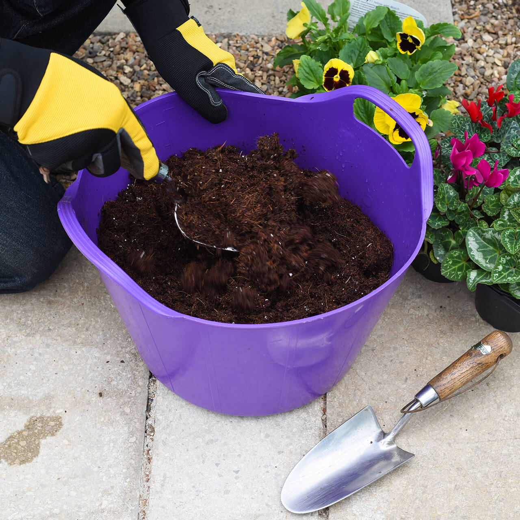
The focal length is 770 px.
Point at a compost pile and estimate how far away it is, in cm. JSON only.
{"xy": [252, 221], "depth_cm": 85.8}
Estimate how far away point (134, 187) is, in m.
0.960
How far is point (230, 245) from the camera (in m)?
0.872
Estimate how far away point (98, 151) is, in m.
0.776
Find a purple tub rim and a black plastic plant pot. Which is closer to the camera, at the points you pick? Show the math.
Purple tub rim: at (167, 311), depth ~ 72.3 cm
Black plastic plant pot: at (429, 269), depth ~ 101.8 cm
Comparison: 72.3 < 101.8
Closer: purple tub rim
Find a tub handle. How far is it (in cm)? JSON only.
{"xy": [412, 133], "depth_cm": 80.6}
